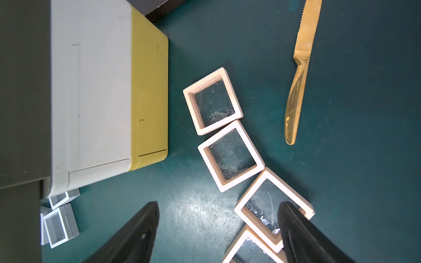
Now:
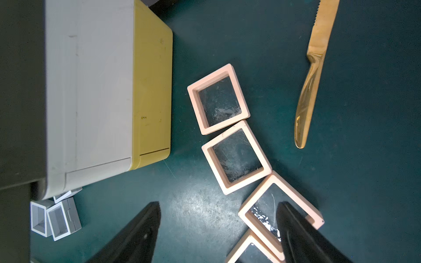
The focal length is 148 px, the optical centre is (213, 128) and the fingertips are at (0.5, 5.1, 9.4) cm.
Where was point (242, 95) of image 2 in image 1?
[235, 96]
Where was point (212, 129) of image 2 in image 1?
[208, 130]
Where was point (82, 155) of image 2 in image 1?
[84, 155]
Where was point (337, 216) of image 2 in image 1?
[327, 207]
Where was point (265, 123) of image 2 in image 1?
[258, 122]
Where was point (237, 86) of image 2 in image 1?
[230, 88]
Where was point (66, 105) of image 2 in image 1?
[69, 108]
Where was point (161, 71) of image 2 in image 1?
[158, 75]
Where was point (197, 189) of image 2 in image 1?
[194, 189]
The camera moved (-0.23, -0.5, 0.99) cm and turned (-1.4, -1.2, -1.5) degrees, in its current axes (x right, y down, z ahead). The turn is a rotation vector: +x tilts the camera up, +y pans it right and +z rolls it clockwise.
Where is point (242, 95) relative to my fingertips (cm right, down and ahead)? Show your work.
Match in image 1: (235, 96)
Lens distortion: small
Corrected for the turn = (235, 96) rotated by (1.4, 1.2, 1.5) degrees = (239, 93)
Parallax in x = 239 − 242 = -3 px, too small to triangulate
Depth ≈ 19.2 cm
Right of the camera ≈ 3.7 cm
Down from the camera ≈ -4.0 cm
Offset = (right, down, depth) − fingertips = (3.7, -4.0, 19.2) − (0.5, 5.1, 9.4) = (3.2, -9.1, 9.8) cm
Would closing now pinch that exact spot? no
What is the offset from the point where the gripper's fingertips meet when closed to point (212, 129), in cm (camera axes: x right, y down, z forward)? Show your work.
Match in image 1: (208, 130)
Lens distortion: small
Corrected for the turn = (208, 130) rotated by (1.4, 1.2, 1.5) degrees = (211, 126)
Parallax in y = 126 − 129 = -3 px, too small to triangulate
Depth ≈ 20.5 cm
Right of the camera = (x − centre x) × depth ÷ focal length = (212 − 213) × 20.5 ÷ 148 = -0.1 cm
Down from the camera = (y − centre y) × depth ÷ focal length = (129 − 128) × 20.5 ÷ 148 = 0.1 cm
Offset = (right, down, depth) − fingertips = (-0.1, 0.1, 20.5) − (0.5, 5.1, 9.4) = (-0.6, -5.0, 11.1) cm
Would closing now pinch that exact spot? no
